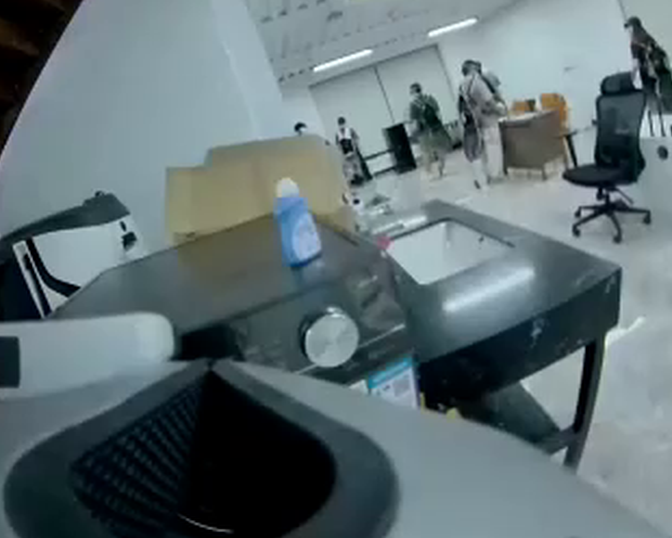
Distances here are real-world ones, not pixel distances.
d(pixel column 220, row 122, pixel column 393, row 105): 4.0 metres
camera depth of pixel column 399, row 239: 1.3 metres
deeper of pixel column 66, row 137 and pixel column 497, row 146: pixel column 497, row 146
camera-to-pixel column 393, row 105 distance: 4.7 metres
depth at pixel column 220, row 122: 1.3 metres
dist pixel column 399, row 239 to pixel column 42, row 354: 1.3 metres
